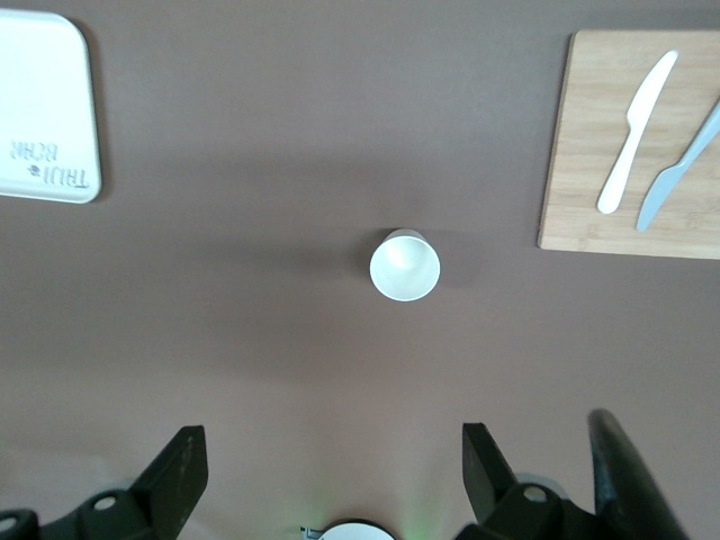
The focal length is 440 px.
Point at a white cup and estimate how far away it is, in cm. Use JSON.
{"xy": [406, 263], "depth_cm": 52.4}
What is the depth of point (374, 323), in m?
0.594
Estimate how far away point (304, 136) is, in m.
0.525
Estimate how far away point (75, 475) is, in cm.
73.9
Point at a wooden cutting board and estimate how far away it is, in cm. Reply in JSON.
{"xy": [609, 62], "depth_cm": 46.0}
